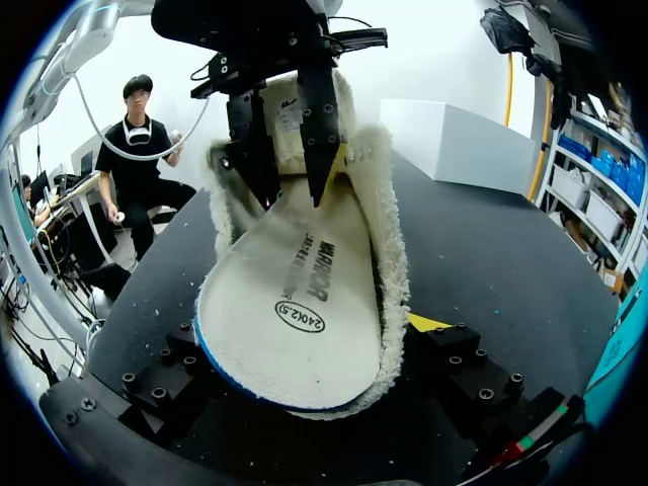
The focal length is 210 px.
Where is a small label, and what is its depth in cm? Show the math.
Location: (296, 314)
Opposite edges: (275, 305), (323, 329)
Span in pixels = sqrt((323 - 275)**2 + (329 - 305)**2) = 54 px
Real span ~ 2.0 cm
Depth = focal length * real span / span in pixels = 210 * 2.0 / 54 = 7.8 cm
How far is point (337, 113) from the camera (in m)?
0.10
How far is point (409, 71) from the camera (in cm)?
105.4
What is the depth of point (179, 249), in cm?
17.5
